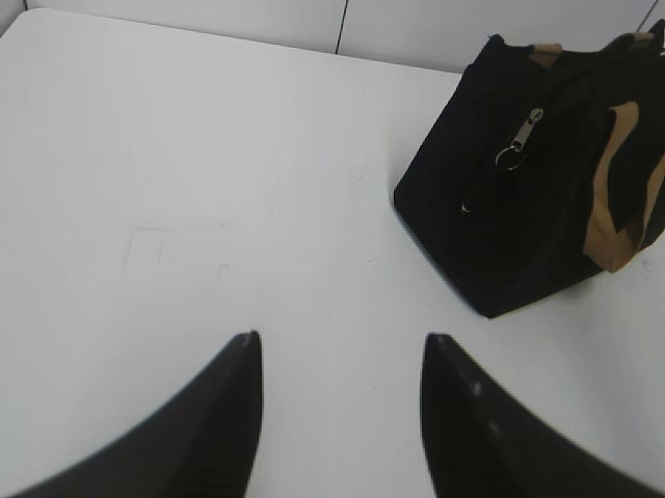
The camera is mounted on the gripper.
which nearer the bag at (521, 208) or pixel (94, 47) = bag at (521, 208)
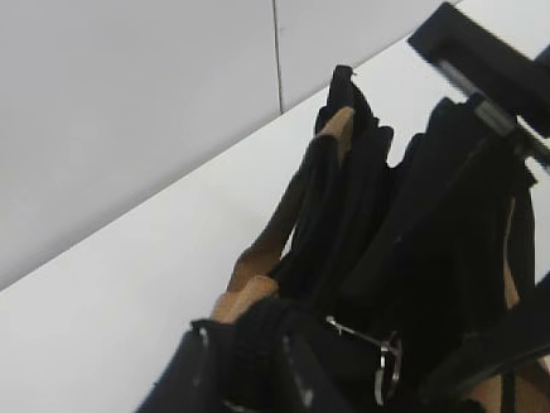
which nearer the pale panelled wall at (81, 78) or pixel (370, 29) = pale panelled wall at (81, 78)
